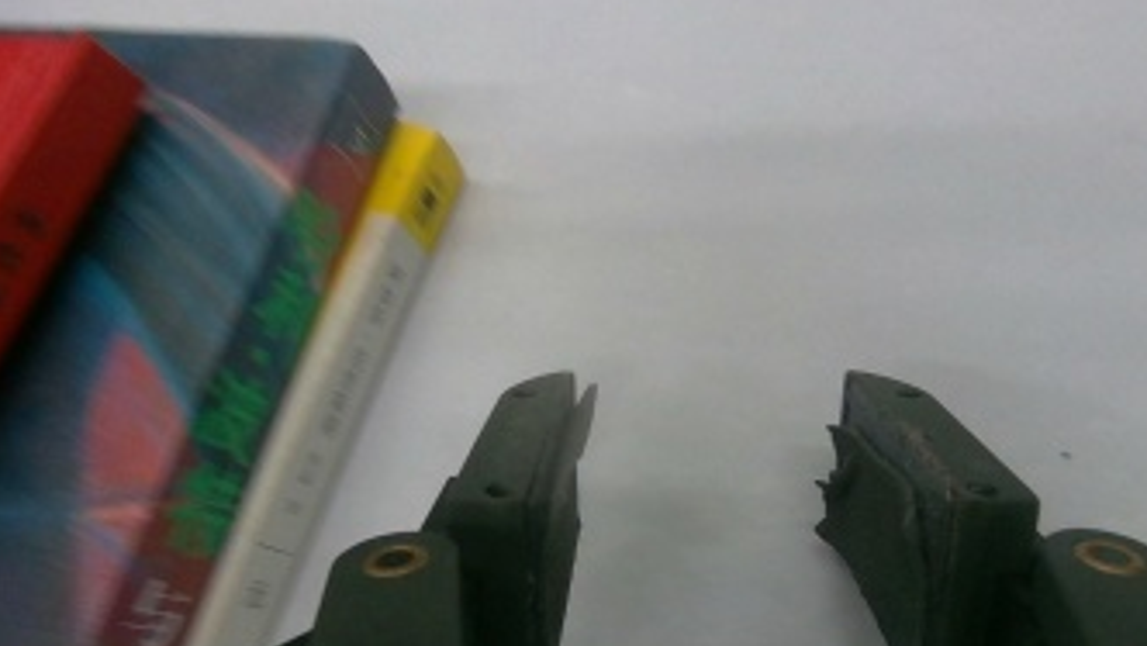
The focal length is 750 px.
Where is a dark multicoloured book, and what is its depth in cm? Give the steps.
Position in the image: (84, 499)
Edge pixels: (11, 363), (253, 455)
Size in the image = √((253 − 11)² + (455 − 363)²) = 259 px
Physical size ≈ 3.8 cm
Distance from the camera = focal length × physical size ÷ size in the image = 750 × 3.8 ÷ 259 = 11.0 cm
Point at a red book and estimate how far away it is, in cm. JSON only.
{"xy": [25, 98], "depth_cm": 11.5}
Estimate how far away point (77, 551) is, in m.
0.098
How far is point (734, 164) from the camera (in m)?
0.143
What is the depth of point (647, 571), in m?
0.115
